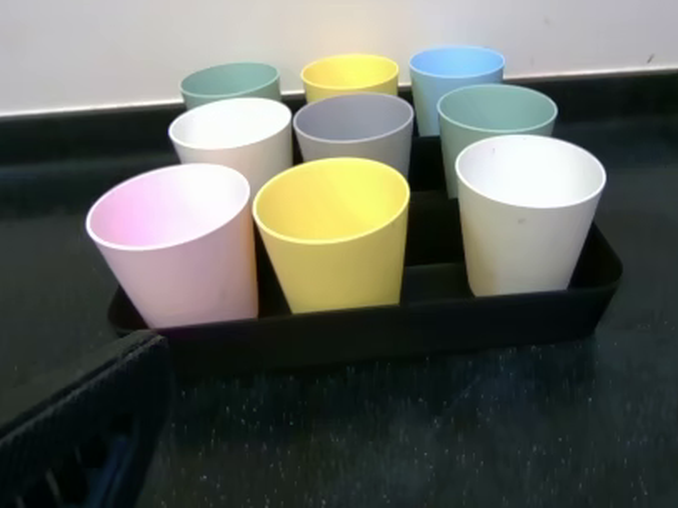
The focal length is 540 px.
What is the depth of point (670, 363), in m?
0.275
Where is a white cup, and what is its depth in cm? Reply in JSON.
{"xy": [532, 212], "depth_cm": 24.8}
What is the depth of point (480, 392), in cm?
26.7
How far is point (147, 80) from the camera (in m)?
0.478
